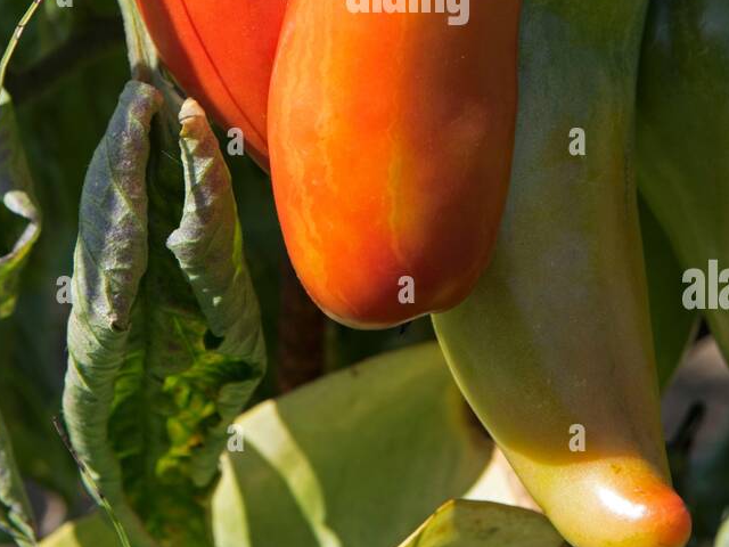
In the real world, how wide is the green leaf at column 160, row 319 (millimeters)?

35

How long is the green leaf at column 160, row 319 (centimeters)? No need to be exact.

9

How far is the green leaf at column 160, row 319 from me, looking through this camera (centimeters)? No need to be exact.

47

